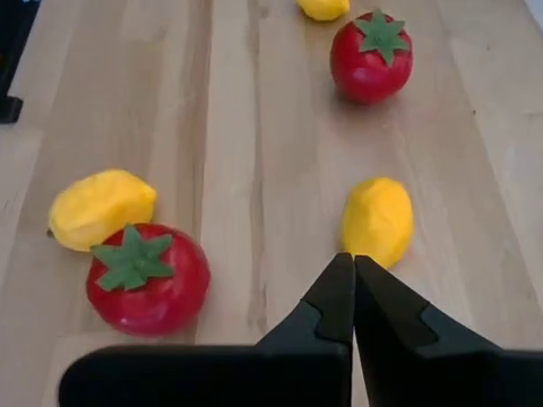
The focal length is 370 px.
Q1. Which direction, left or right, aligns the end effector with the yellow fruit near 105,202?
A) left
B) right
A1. A)

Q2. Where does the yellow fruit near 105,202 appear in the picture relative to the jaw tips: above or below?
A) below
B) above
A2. B)

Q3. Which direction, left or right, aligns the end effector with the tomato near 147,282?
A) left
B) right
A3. A)

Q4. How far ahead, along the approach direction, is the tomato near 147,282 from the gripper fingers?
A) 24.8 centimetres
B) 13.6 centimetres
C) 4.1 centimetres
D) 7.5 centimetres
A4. D)

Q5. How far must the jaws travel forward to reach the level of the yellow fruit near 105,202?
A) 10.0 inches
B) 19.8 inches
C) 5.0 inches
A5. C)

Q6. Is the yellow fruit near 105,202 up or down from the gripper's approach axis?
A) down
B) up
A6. A)

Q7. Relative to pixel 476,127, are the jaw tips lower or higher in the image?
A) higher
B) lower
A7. B)

